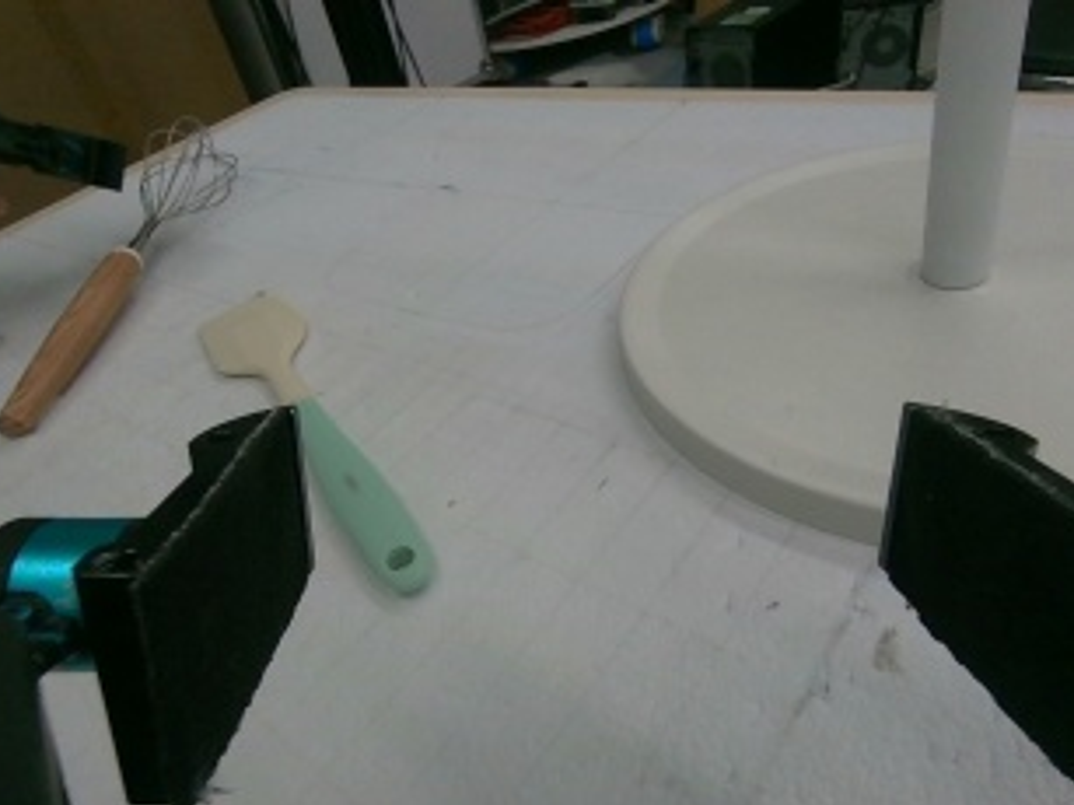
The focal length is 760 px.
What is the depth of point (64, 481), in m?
0.28
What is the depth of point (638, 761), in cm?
15.4
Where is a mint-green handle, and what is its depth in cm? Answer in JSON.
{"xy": [372, 516], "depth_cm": 21.5}
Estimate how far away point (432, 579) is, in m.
0.20
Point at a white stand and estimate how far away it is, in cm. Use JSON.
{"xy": [788, 327], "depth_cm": 23.3}
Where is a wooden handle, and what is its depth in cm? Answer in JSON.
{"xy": [89, 320], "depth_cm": 35.2}
